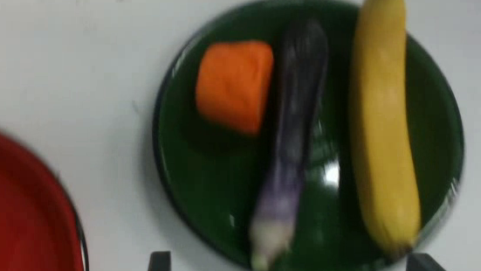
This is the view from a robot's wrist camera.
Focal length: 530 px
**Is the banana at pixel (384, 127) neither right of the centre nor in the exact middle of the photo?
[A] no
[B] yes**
[A] no

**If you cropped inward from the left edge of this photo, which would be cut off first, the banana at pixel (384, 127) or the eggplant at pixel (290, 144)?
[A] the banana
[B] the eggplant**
[B] the eggplant

